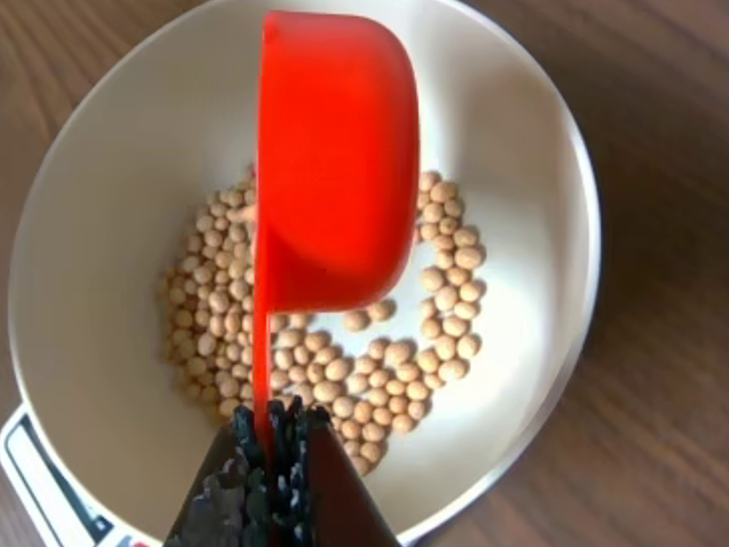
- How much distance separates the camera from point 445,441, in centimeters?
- About 19.3 cm
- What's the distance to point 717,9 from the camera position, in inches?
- About 10.7 in
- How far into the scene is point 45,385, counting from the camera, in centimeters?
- About 18.2 cm
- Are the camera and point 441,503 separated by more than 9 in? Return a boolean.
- False
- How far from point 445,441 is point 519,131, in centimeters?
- About 8.9 cm
